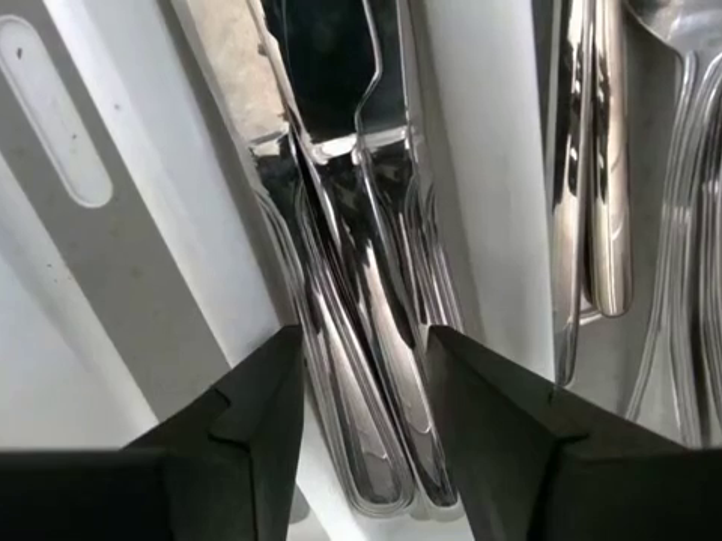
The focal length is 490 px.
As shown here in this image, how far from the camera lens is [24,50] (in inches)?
3.86

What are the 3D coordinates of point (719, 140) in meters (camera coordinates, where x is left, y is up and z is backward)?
(-0.071, 0.026, -0.103)

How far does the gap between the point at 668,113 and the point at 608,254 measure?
3.1 centimetres

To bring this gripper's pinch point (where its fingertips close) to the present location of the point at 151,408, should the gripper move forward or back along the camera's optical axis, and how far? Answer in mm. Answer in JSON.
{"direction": "forward", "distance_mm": 30}

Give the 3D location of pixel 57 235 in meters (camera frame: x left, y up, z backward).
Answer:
(0.075, 0.009, -0.115)

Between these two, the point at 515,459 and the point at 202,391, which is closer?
the point at 515,459

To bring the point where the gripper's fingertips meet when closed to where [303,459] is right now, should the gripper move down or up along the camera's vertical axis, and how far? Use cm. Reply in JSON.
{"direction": "down", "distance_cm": 3.1}

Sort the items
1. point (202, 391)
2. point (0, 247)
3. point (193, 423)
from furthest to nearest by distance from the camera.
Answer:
1. point (202, 391)
2. point (0, 247)
3. point (193, 423)

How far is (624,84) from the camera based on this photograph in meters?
0.102

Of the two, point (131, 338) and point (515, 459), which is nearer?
point (515, 459)

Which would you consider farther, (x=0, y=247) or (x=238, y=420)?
(x=0, y=247)

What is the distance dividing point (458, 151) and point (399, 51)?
2.2 centimetres

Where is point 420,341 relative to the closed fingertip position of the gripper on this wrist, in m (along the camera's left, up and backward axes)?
(-0.013, 0.002, -0.010)

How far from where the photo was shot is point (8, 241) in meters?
0.111

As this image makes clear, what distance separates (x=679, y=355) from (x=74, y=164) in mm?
153

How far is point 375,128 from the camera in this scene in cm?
9.8

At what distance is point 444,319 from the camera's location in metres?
0.119

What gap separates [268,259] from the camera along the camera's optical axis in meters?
0.114

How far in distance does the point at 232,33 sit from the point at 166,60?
0.014 m

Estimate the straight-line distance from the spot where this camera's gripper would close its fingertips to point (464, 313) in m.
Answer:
0.027

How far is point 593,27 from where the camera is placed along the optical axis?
96mm

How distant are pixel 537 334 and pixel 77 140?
114 mm

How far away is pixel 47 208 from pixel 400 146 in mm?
85

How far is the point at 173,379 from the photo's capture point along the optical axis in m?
0.136

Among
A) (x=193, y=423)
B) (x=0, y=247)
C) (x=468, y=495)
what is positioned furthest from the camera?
(x=0, y=247)

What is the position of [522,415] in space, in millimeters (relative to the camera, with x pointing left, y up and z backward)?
(-22, -20, -69)

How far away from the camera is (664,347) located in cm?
12.8
